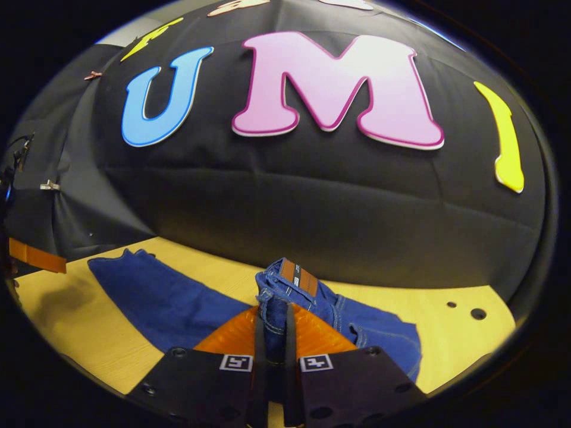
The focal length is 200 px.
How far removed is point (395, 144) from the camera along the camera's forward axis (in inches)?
9.53

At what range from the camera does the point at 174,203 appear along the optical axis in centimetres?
42.5

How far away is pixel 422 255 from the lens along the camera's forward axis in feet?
0.977

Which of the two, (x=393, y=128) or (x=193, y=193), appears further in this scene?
(x=193, y=193)

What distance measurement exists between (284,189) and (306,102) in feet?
0.569

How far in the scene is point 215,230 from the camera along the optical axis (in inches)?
16.88

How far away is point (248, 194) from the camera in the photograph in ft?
1.146

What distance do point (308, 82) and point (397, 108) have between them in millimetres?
153

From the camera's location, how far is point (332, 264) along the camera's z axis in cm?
37.6

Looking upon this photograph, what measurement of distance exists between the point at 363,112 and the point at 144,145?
1.583 ft

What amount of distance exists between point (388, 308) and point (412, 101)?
427 mm

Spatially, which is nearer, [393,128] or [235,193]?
[393,128]

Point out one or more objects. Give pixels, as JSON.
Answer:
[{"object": "waist", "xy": [286, 286]}]

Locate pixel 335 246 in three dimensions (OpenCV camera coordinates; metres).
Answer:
(0.095, 0.071, 0.352)

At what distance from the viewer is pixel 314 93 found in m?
0.251

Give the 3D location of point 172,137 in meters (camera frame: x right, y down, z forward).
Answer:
(-0.240, -0.191, 0.332)

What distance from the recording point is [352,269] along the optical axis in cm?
36.7
